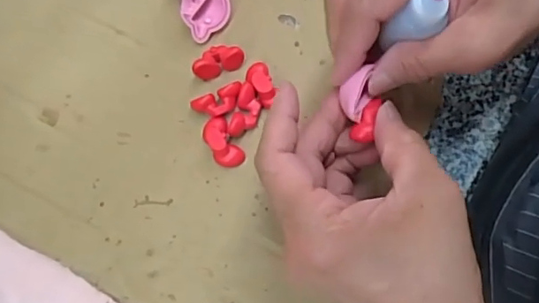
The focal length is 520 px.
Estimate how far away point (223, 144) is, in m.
0.293
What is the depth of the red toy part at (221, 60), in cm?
31.2
